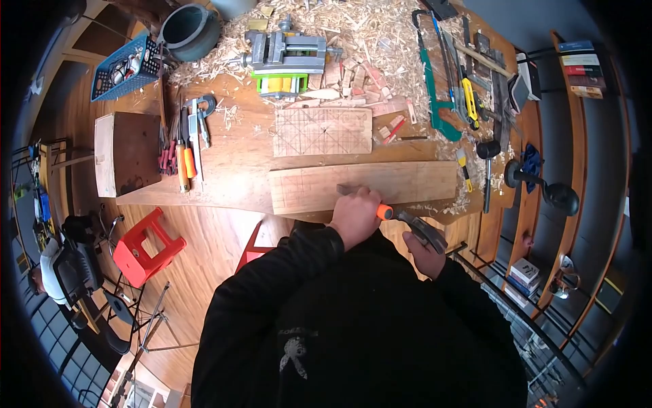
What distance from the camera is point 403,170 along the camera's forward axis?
21.36 inches

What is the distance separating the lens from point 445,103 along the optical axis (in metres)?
0.499

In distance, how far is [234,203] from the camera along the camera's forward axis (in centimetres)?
53.2

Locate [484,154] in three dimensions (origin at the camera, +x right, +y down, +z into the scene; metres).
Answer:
(0.498, -0.147, 0.517)

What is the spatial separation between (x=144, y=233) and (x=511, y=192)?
7.729 ft

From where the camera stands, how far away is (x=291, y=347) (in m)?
0.176

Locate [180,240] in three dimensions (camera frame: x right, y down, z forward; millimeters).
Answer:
(-1094, 298, 1253)

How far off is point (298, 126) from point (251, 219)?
3.123 ft

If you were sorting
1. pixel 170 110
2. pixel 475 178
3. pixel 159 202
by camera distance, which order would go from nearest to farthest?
pixel 170 110 → pixel 159 202 → pixel 475 178

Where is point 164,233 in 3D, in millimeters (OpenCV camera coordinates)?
(-1119, 227, 1094)

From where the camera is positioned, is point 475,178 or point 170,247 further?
point 170,247

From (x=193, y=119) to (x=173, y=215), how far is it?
45.44 inches

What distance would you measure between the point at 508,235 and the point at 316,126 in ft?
5.890

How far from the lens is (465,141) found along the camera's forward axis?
54.5 centimetres

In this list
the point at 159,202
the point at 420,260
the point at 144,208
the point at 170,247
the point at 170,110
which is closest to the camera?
the point at 420,260

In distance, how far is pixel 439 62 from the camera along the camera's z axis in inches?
18.29

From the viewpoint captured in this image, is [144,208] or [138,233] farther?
[144,208]

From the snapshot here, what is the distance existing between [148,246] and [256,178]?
1570mm

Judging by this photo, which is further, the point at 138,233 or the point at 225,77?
the point at 138,233

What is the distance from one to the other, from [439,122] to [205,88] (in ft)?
2.167

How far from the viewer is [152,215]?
1.059m

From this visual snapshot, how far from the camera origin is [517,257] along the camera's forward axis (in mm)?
1018

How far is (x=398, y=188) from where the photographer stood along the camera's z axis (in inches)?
21.54
